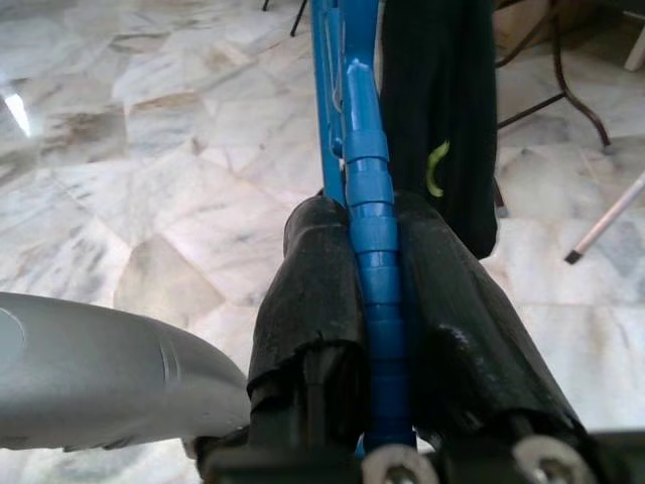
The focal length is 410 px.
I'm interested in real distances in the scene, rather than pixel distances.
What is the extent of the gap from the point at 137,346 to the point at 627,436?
278 millimetres

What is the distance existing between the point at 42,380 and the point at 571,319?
0.99 meters

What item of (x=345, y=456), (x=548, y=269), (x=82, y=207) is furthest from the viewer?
(x=82, y=207)

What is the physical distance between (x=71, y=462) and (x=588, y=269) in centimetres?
119.8

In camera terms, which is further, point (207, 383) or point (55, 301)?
point (207, 383)

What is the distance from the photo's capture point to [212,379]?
34.2cm

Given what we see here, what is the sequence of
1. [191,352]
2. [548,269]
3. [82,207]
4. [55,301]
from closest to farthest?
[55,301]
[191,352]
[548,269]
[82,207]

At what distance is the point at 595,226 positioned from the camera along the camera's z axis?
109.3 centimetres

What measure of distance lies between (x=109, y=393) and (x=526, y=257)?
3.377 feet

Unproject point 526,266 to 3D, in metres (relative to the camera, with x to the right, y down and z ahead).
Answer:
(0.509, 0.071, 1.023)

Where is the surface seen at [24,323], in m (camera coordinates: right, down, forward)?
(-0.166, 0.047, 0.225)

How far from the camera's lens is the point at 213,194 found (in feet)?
4.01

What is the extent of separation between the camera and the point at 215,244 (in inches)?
42.72

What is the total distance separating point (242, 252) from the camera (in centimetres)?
106.0

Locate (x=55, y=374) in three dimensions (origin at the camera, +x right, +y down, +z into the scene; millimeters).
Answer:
(-147, 75, 223)

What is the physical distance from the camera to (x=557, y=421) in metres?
0.06

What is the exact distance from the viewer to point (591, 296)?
94.2cm

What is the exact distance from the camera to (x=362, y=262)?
0.07m

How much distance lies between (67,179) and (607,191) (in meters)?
1.67

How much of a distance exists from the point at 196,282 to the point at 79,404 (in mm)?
791

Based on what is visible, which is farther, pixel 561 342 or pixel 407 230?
pixel 561 342

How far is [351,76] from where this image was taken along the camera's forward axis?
0.10m

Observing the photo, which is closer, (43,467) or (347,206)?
(347,206)
